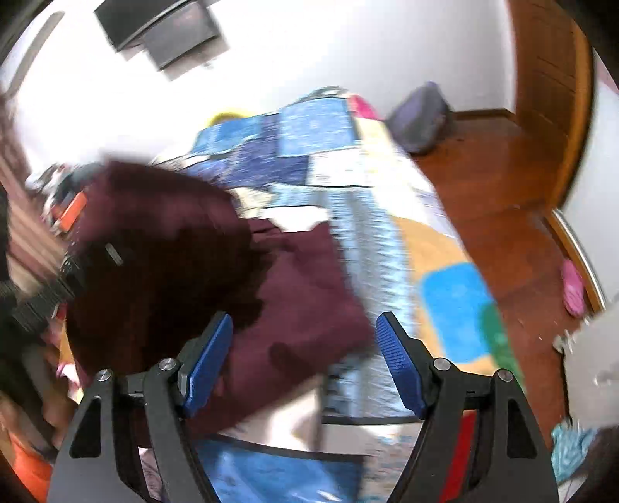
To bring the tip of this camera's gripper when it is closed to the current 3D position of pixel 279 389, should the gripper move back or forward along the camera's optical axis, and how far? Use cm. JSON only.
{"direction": "forward", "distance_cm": 3.7}

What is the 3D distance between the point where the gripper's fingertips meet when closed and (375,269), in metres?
0.138

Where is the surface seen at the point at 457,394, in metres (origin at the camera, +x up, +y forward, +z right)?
(-0.043, 0.053, 0.048)

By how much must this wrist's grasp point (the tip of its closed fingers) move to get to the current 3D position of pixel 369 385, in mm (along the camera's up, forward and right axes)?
(-73, 46, 56)

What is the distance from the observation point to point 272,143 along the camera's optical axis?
57.2 cm

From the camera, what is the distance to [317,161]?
20.52 inches

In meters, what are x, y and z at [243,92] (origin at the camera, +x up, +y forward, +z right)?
(0.951, 1.110, -0.335)

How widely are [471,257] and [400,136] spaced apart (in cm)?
76.6

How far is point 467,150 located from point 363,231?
134.5cm

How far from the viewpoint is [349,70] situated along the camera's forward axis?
1.043 metres

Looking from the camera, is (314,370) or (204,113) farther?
(204,113)

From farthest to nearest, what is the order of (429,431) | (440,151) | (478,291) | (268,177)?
(440,151), (268,177), (478,291), (429,431)

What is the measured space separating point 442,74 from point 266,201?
5.200 feet

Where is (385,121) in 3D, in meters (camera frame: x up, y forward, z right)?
(0.813, 1.200, 0.504)

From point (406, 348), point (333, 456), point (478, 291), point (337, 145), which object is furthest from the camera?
point (337, 145)

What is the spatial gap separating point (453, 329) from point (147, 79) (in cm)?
169.6

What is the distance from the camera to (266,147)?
0.571 meters

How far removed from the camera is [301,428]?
0.500 ft

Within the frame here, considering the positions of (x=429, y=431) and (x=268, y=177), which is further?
(x=268, y=177)

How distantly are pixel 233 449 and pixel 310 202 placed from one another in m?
0.352

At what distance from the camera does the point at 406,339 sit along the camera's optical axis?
3.36 inches

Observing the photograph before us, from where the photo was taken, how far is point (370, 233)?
0.271 m

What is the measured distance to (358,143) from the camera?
52.6 cm

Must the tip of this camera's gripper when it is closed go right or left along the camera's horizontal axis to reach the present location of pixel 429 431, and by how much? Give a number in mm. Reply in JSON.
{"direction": "right", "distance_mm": 32}

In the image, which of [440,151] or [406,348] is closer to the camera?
[406,348]

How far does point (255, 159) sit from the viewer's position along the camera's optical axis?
0.560 m

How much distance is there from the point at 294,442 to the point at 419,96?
145.7cm
